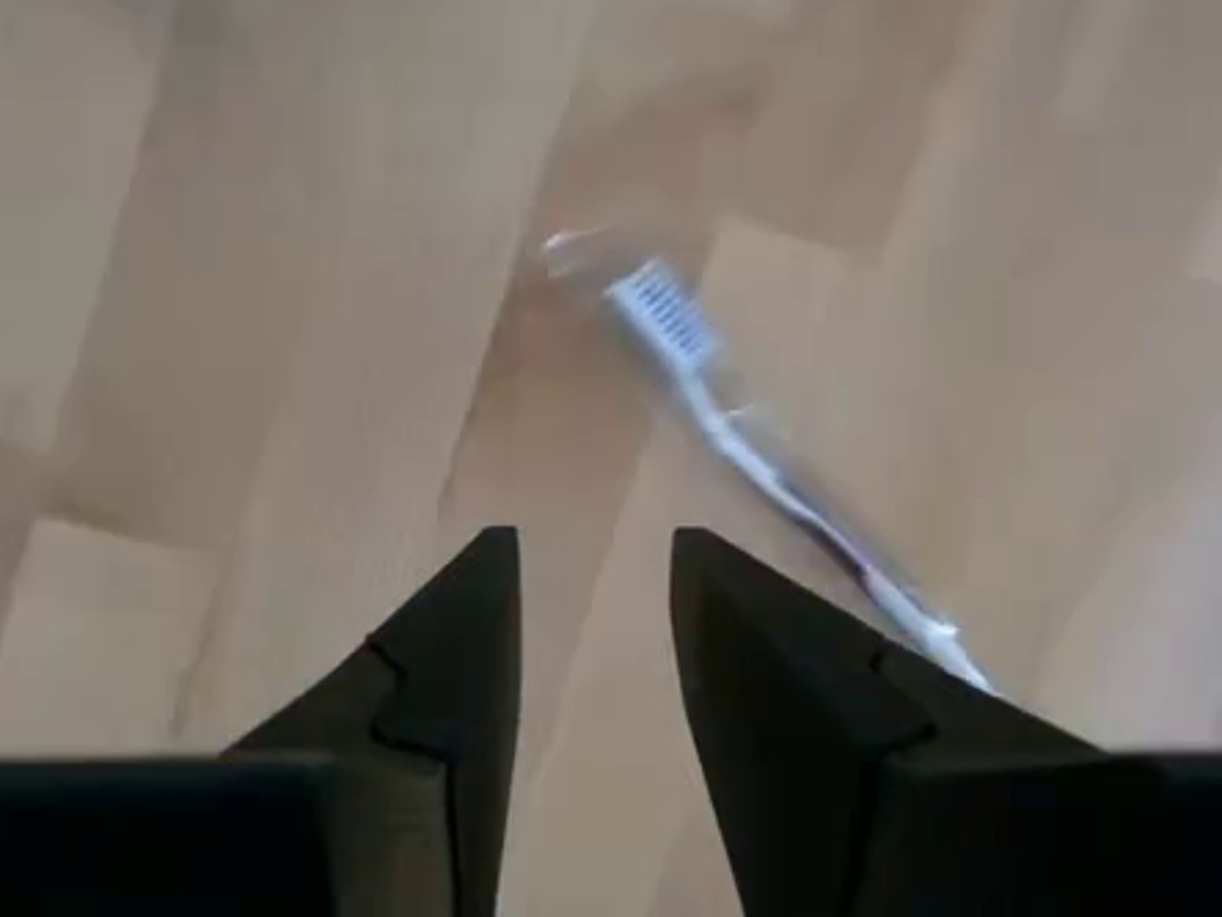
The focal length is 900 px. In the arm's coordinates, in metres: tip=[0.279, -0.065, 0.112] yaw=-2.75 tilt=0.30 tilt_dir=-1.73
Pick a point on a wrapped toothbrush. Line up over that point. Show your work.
Wrapped toothbrush: pixel (760, 464)
Where the gripper would land: (489, 439)
Error right in the picture ≈ 0.072 m
Error up in the picture ≈ -0.008 m
Picture right, in the arm's axes = (cos(yaw), sin(yaw)) = (cos(-2.75), sin(-2.75)) = (-0.924, -0.382)
Picture up, in the arm's axes = (-sin(yaw), cos(yaw)) = (0.382, -0.924)
Move = error right × picture right + error up × picture up = 0.072 × (-0.924, -0.382) + (-0.008) × (0.382, -0.924) = (-0.070, -0.020) m
Goal = tip + move = (0.279, -0.065) + (-0.070, -0.020) = (0.209, -0.085) m
Distance to move = √((-0.070)² + (-0.020)²) = 0.073 m
Lined up before moving (within 0.02 m)? 0.073 ≥ 0.02, so no
